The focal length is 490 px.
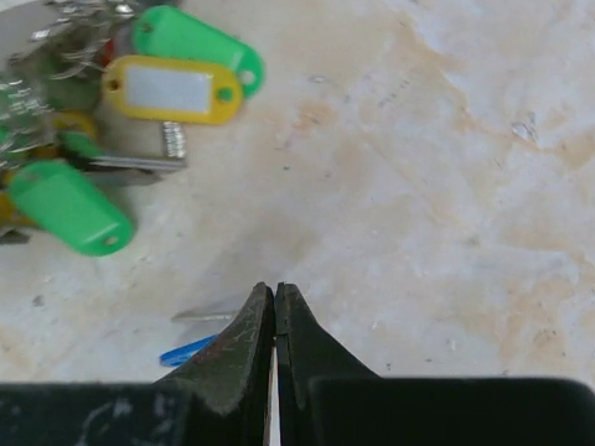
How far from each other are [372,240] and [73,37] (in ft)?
0.430

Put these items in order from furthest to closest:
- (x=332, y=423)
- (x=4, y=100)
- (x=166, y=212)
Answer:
(x=166, y=212) → (x=4, y=100) → (x=332, y=423)

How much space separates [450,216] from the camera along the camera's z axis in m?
0.198

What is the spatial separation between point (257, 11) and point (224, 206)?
75 mm

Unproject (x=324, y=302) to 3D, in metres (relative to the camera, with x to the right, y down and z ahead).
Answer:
(0.011, 0.032, 0.194)

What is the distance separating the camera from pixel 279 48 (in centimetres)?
18.6

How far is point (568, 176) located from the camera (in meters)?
0.203

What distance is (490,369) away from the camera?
204mm

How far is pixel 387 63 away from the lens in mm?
191

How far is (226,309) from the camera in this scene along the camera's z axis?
0.620ft

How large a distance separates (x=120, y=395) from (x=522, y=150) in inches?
7.94

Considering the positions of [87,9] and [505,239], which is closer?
[87,9]

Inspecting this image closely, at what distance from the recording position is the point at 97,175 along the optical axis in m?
0.173

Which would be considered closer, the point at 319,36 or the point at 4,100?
the point at 4,100

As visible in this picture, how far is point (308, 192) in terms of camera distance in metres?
0.190

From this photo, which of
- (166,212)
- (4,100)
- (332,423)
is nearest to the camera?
(332,423)

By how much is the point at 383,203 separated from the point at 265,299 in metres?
0.087

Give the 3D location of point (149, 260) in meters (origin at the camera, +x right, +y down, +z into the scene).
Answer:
(-0.056, 0.014, 0.184)

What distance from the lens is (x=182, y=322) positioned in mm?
187

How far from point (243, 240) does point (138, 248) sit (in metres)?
0.040

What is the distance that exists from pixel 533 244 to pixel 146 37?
0.568ft

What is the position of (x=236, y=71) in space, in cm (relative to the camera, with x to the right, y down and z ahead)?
(-2.3, -5.7, 18.2)

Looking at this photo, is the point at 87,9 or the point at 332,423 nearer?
the point at 332,423
